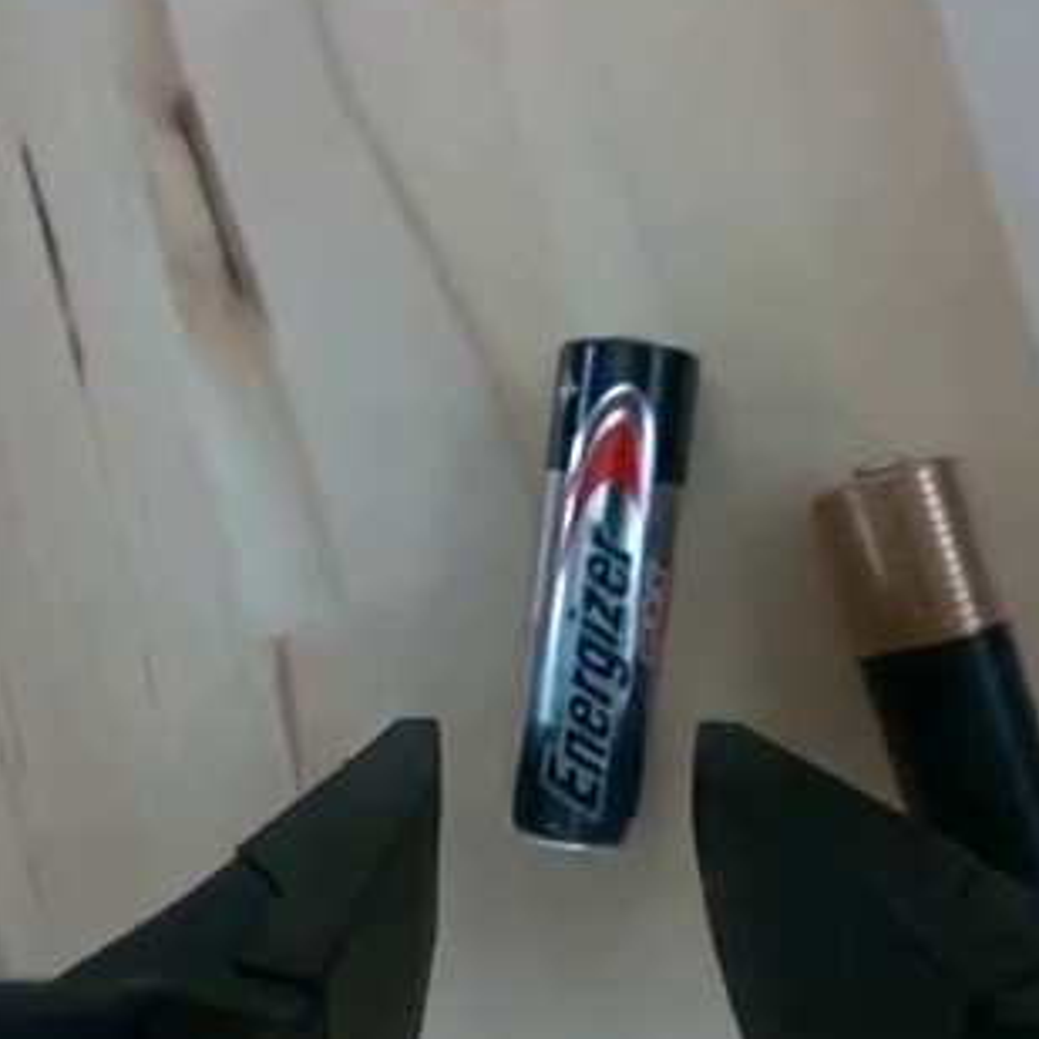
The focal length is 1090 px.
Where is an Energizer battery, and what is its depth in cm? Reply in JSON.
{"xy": [600, 596], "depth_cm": 10.4}
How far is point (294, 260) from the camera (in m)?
0.123
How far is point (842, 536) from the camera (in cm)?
10.5
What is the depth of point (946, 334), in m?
0.110
